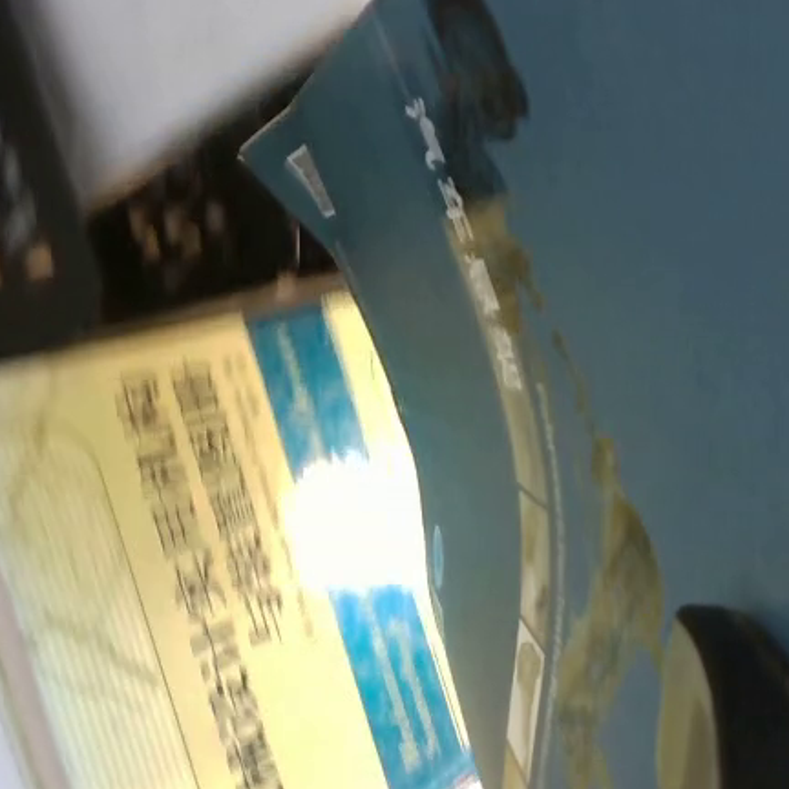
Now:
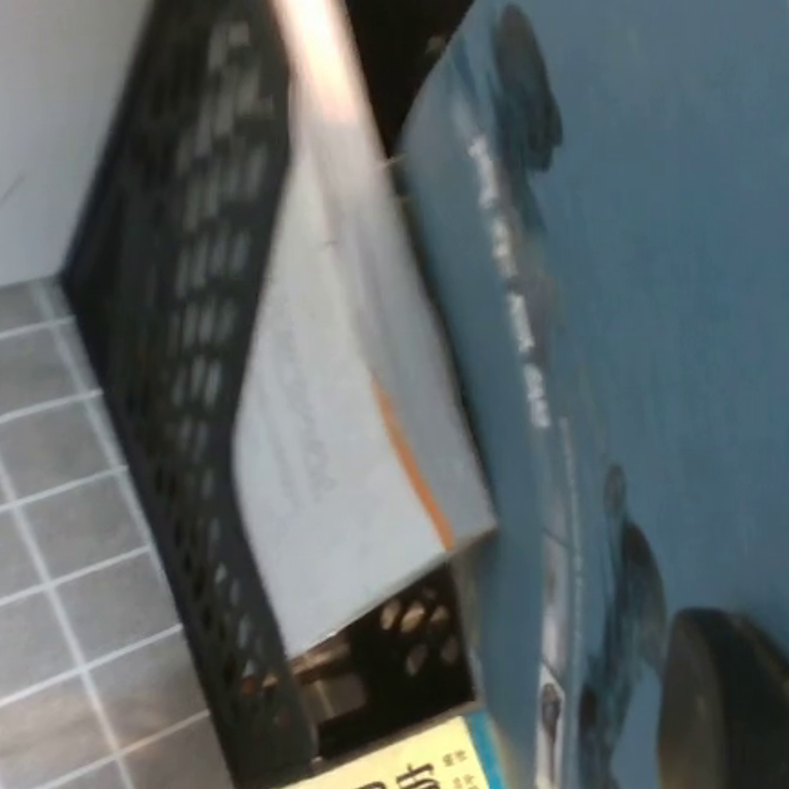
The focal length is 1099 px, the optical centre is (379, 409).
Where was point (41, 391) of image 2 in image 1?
out of view
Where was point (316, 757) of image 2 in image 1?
[97, 319]
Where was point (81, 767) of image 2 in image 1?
out of view
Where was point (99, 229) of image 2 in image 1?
out of view
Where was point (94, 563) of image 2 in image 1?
out of view
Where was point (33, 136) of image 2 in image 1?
out of view
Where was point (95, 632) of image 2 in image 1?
out of view
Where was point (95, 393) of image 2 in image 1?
out of view
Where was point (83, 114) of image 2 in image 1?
out of view
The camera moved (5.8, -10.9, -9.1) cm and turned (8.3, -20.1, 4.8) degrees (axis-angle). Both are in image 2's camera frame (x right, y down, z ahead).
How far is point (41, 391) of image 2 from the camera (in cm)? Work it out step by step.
In image 1: out of view, so can't triangulate
Depth ≈ 53.5 cm
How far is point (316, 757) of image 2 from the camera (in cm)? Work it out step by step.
In image 1: (97, 319)
Lens distortion: small
Without the rotation = (97, 319) rotated by (-8.3, 20.1, -4.8) degrees = (489, 487)
Shift in y = 487 − 757 = -270 px
Pixels from centre = 487 − 409 = 78 px
Depth = (focal length × move down − pixels from centre × move ahead) ÷ shift = (1099 × (-10.9) − 78 × (-9.1)) ÷ (-270) = (-11979.1 − (-709.8)) ÷ (-270) = -11269.3 ÷ (-270) = 41.7 cm
